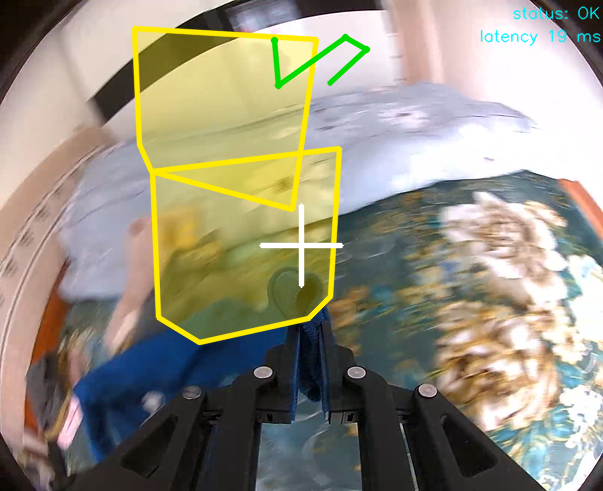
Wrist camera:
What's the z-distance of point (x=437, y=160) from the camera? It's 0.382 m away.
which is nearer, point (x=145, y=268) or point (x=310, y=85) Point (x=145, y=268), I think.
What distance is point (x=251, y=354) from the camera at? The camera is 0.291 m from point (x=251, y=354).
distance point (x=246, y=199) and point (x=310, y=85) approx 1.227 m
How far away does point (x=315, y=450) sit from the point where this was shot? Approximately 0.219 m.
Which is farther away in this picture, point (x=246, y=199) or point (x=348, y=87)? Looks like point (x=348, y=87).
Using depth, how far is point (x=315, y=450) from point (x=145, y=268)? They're about 0.449 m apart.
